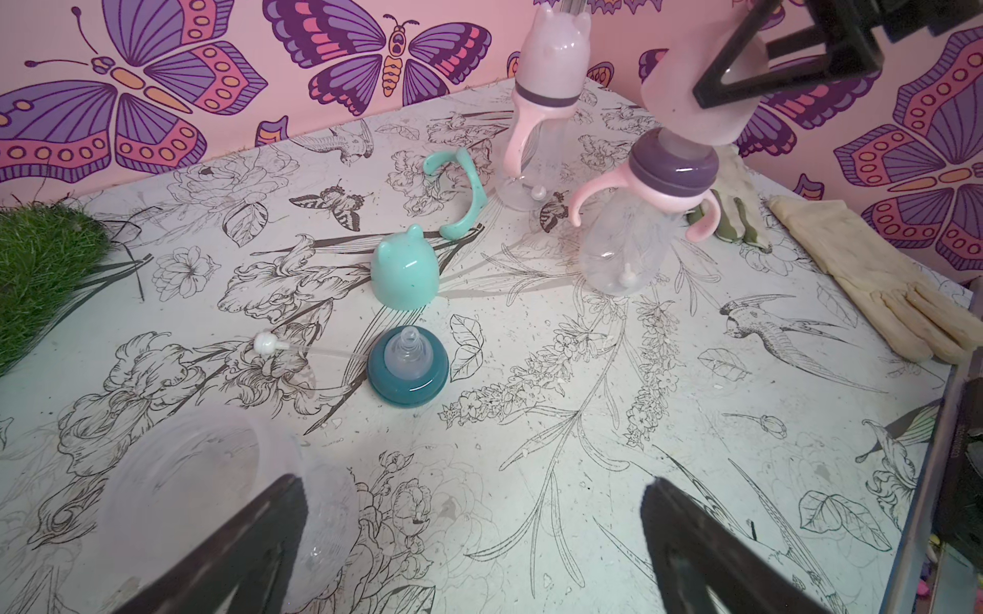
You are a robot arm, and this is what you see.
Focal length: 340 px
Input: For the teal cap at (405, 271), what's the left/right correction for the gripper? A rough figure will do.
Output: Left 62 millimetres
Input: What's the forward offset of the teal cap at (405, 271) from the fingertips along the tool axis? A rough figure will do.
Output: 224 millimetres
Input: Tell me the up/down offset of the capped bottle at (547, 107) relative to the end effector's line of sight in the wrist image. A rough figure will do.
Output: Up 94 millimetres
Input: The capped bottle at (547, 107) is on the left or the right of the end effector?
Output: Right
Input: How far is the capped bottle at (547, 107) from where the picture was taken? A rough figure will do.
Output: 334 millimetres
